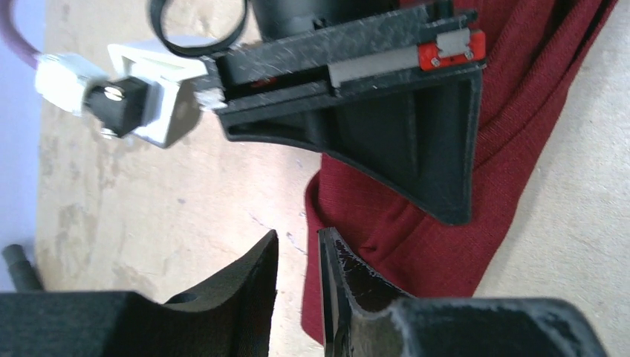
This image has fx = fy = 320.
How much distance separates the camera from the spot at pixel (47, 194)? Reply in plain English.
The estimated depth of the spot at pixel (47, 194) from the camera is 44.6 centimeters.
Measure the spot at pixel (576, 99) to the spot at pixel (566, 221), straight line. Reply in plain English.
The 3D distance between the spot at pixel (576, 99) and the spot at pixel (566, 221) comes to 6.0 centimeters.
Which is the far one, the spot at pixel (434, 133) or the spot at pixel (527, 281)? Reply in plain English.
For the spot at pixel (434, 133) versus the spot at pixel (527, 281), the deeper object is the spot at pixel (527, 281).
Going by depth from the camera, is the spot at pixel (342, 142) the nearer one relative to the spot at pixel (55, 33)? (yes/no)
yes
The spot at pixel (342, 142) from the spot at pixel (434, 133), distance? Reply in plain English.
The distance separating the spot at pixel (342, 142) and the spot at pixel (434, 133) is roughly 3.9 centimeters.
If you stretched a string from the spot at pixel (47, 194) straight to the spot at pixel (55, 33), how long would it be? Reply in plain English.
The spot at pixel (55, 33) lies at a distance from the spot at pixel (47, 194) of about 22.6 centimeters.
